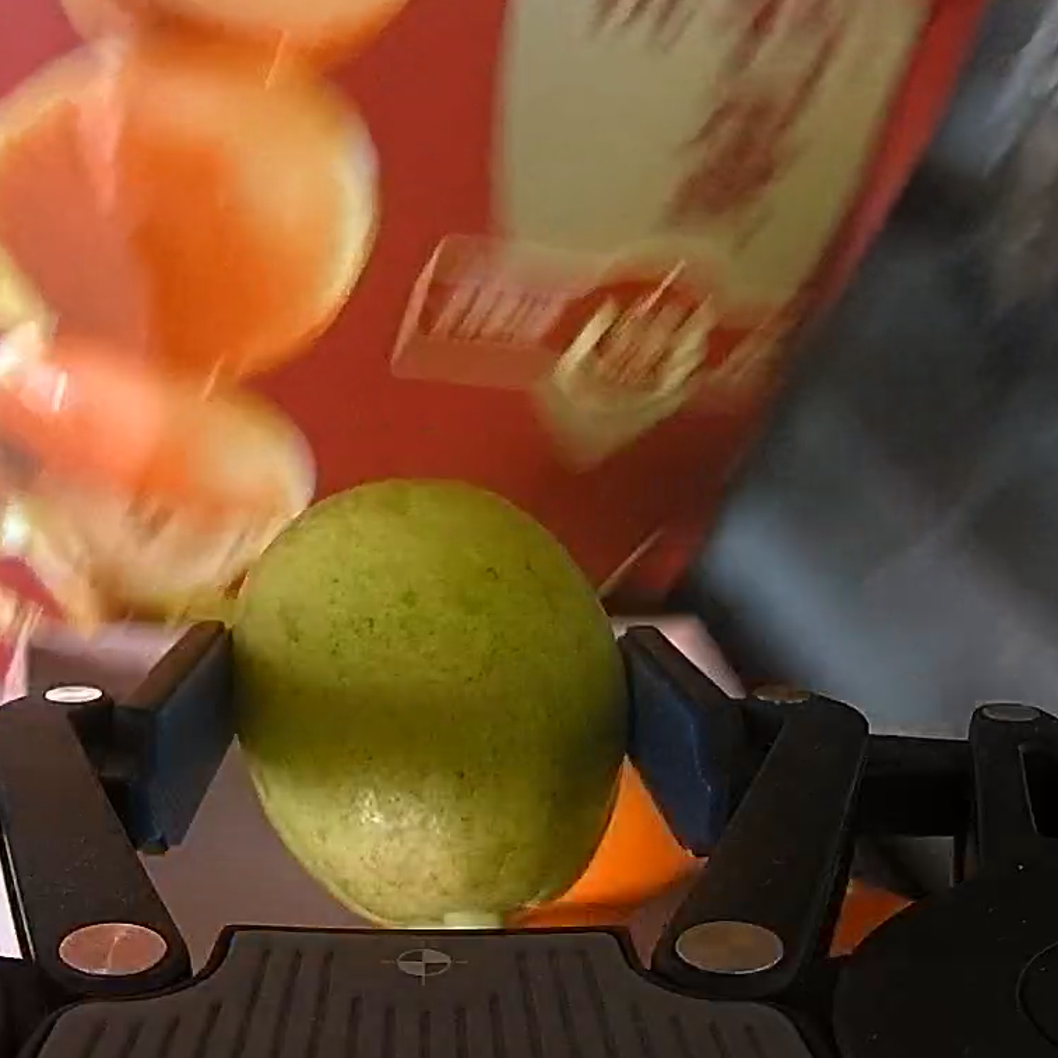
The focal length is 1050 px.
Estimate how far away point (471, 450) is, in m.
0.25
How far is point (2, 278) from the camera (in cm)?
22.7
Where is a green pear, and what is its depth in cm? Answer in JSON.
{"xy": [428, 658], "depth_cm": 12.1}
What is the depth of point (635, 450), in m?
0.27
